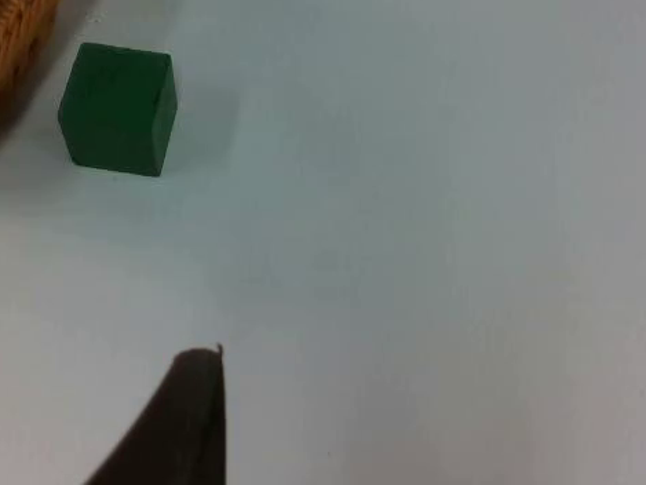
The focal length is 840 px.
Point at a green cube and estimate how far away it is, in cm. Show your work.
Pixel: (119, 98)
Endpoints: (109, 168), (126, 49)
Apparent span = √((126 - 109)² + (168 - 49)²) = 120 px
Physical span ≈ 6.4 cm
Depth = focal length · physical span / apparent span = 840 · 6.4 / 120 = 44.8 cm
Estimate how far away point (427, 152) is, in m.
0.466
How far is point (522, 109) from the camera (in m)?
0.481
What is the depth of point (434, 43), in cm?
50.6
